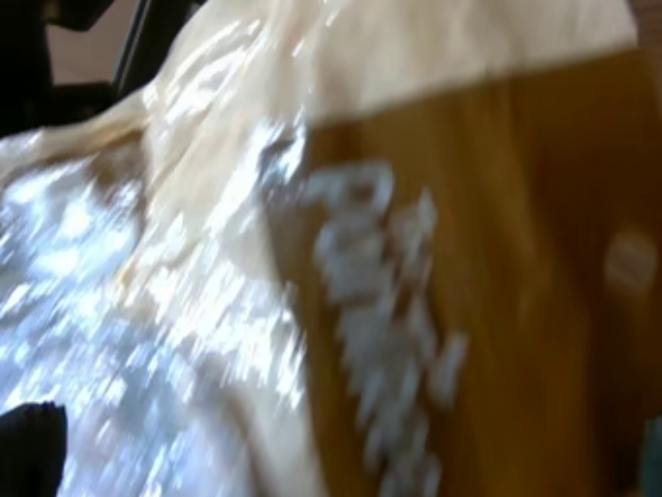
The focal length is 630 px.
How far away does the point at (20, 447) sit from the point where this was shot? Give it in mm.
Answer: 88 millimeters.
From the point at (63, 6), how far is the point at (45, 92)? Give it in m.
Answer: 0.059 meters.
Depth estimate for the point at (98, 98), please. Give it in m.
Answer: 0.221 meters.
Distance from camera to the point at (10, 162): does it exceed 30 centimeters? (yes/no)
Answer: No.
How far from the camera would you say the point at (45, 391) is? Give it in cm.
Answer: 14.3 centimeters.
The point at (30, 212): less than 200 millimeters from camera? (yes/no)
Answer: Yes.
